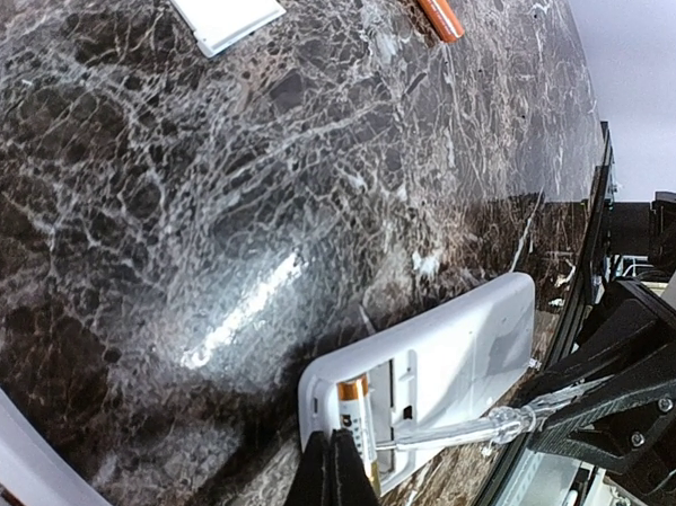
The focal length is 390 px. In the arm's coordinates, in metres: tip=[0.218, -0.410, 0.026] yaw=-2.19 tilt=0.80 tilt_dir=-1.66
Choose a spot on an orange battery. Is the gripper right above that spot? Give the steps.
Orange battery: at (446, 18)
Where the gripper would land: (299, 426)
Offset right in the image ≈ 0.068 m
Offset up in the image ≈ 0.141 m
Image right, in the arm's axes = (cos(yaw), sin(yaw)) = (cos(-2.19), sin(-2.19)) = (-0.580, -0.814)
Image up, in the arm's axes = (-sin(yaw), cos(yaw)) = (0.814, -0.580)
Move = offset right × image right + offset up × image up = 0.068 × (-0.580, -0.814) + 0.141 × (0.814, -0.580) = (0.075, -0.137) m
New position = tip + move = (0.218, -0.410) + (0.075, -0.137) = (0.293, -0.547) m
Length of the move = √(0.075² + (-0.137)²) = 0.156 m
Lined up (within 0.02 m)? 0.156 ≥ 0.02, so no
